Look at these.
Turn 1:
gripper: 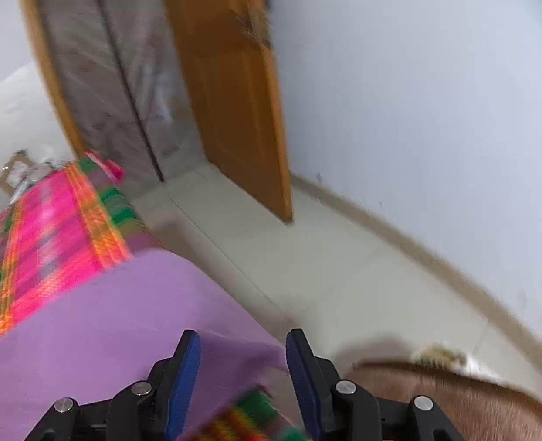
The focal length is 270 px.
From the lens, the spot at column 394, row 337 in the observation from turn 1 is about 79.4 centimeters away.
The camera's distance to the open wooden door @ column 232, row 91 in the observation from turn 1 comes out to 116.3 centimeters.
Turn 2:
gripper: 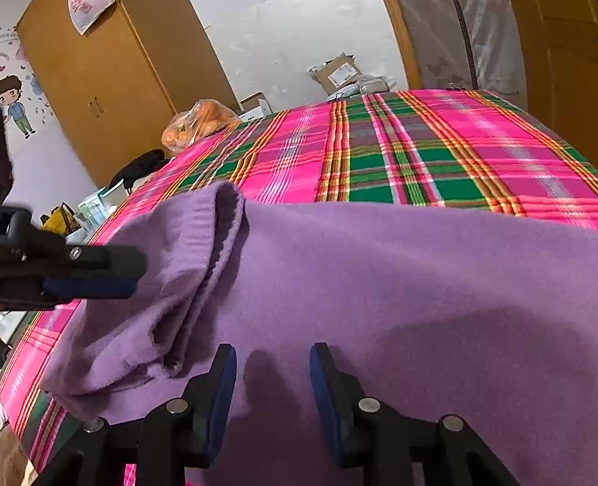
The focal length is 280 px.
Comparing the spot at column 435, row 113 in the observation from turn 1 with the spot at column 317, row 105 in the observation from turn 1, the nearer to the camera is the spot at column 435, row 113 in the observation from turn 1.
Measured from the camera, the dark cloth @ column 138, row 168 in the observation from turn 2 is 84.9 centimeters away.
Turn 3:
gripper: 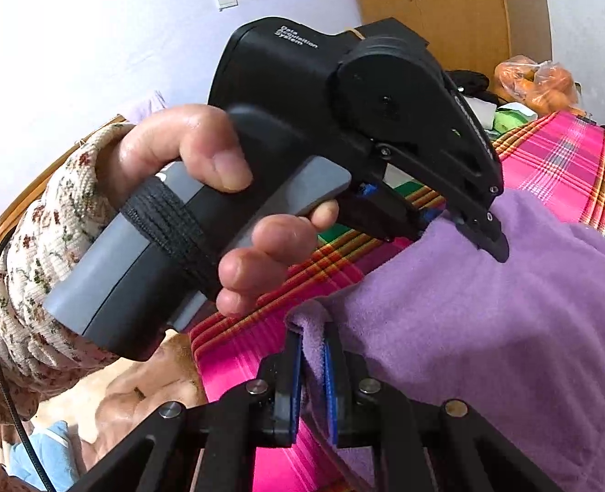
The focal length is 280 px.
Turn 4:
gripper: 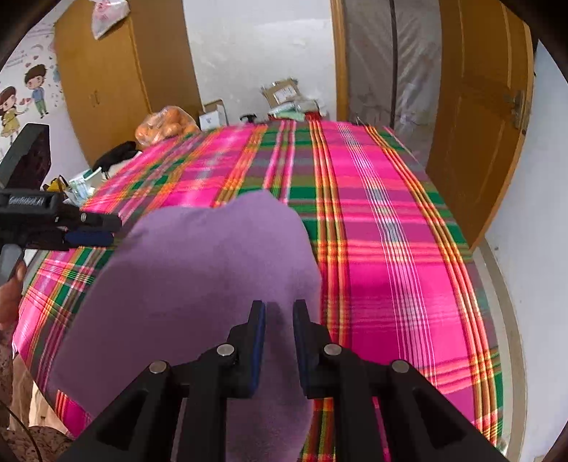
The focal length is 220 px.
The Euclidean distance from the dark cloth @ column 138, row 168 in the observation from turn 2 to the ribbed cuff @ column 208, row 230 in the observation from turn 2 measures 86.2 centimeters.
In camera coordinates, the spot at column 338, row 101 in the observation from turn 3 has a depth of 10.4 centimeters.
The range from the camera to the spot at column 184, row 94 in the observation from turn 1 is 170.8 centimeters.
